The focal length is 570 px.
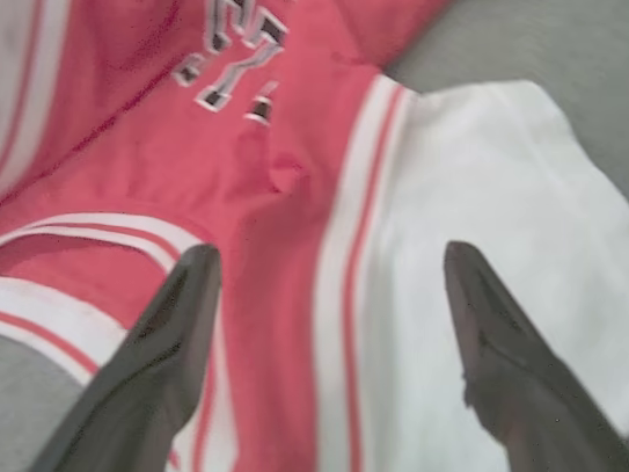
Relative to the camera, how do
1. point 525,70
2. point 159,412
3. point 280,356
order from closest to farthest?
point 159,412
point 280,356
point 525,70

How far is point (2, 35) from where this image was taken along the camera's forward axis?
0.766 feet

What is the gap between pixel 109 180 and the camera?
9.62 inches

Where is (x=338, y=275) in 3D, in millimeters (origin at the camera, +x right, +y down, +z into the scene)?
(8, 13, 186)

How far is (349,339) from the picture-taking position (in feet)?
0.59

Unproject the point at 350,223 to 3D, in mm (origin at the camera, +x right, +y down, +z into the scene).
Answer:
(13, -4, 195)

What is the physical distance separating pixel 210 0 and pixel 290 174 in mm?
139

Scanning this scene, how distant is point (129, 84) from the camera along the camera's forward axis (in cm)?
27.3

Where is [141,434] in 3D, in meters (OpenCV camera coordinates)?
(-0.022, 0.025, 0.072)

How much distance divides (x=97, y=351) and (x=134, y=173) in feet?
0.27

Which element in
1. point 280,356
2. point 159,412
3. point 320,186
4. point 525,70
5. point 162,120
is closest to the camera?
point 159,412

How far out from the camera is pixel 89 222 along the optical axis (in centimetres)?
22.9

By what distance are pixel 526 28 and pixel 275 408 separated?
194 millimetres

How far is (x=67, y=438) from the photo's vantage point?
6.9cm

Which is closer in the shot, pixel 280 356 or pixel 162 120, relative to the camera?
pixel 280 356

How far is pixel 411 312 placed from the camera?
0.18 m

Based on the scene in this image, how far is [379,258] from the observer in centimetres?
19.2

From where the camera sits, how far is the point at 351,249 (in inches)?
7.52

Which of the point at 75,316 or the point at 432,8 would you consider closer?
the point at 75,316

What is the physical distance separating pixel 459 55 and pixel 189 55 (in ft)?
0.45

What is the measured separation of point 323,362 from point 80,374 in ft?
0.27

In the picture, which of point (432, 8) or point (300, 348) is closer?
point (300, 348)

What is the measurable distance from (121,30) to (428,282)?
0.613ft
